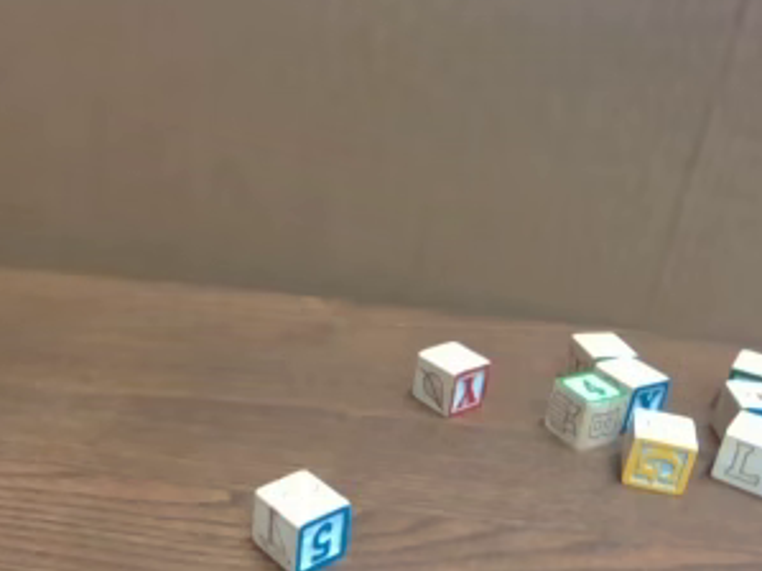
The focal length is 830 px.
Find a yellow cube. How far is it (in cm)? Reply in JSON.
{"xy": [663, 437], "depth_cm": 41.5}
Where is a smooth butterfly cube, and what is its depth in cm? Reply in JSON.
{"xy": [299, 511], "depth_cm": 34.9}
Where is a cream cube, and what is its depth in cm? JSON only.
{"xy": [758, 442], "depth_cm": 41.8}
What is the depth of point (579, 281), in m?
0.606
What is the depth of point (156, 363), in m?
0.521
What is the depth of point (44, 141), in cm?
63.6
